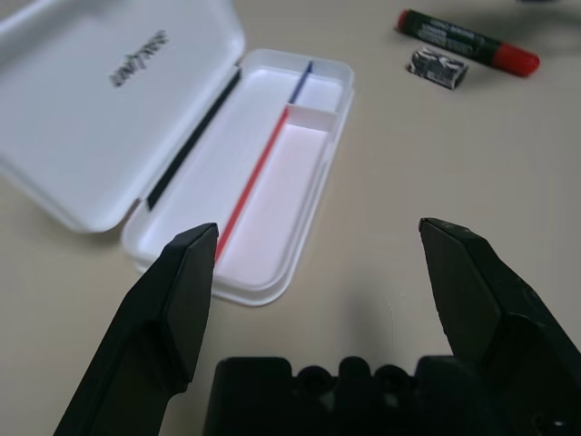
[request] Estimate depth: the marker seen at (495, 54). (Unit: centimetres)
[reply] About 30.0 cm
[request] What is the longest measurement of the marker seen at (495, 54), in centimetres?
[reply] About 12.7 cm
